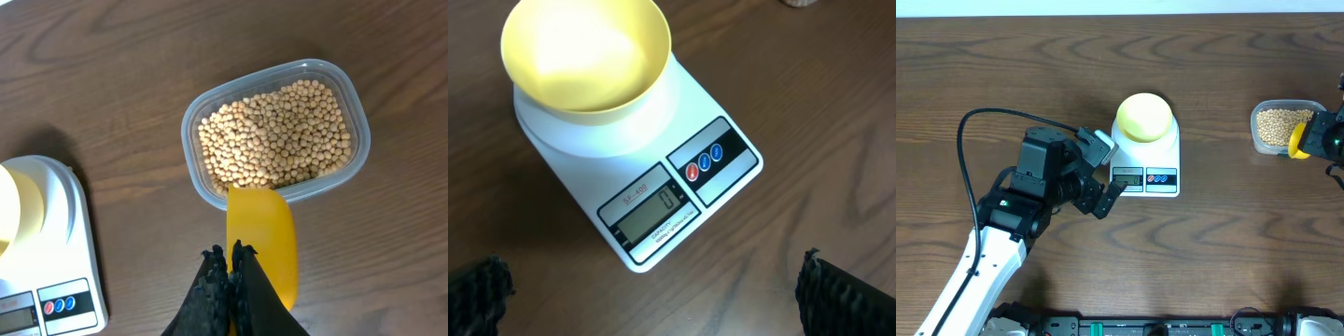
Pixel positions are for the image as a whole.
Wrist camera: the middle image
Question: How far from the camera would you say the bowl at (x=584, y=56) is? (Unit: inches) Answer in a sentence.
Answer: In this image, the depth of the bowl at (x=584, y=56) is roughly 10.1 inches.

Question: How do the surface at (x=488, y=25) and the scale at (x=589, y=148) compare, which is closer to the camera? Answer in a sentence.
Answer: Between the surface at (x=488, y=25) and the scale at (x=589, y=148), the lens is nearest to the scale at (x=589, y=148).

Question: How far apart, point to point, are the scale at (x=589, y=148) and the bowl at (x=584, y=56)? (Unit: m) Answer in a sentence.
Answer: The scale at (x=589, y=148) and the bowl at (x=584, y=56) sit about 0.083 metres from each other.

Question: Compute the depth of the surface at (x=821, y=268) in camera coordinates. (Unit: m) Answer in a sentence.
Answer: The distance from the camera to the surface at (x=821, y=268) is 0.089 metres.

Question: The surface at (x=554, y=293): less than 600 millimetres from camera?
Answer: yes

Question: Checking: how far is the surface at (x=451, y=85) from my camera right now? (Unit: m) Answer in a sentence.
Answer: The distance from the camera to the surface at (x=451, y=85) is 0.275 metres.

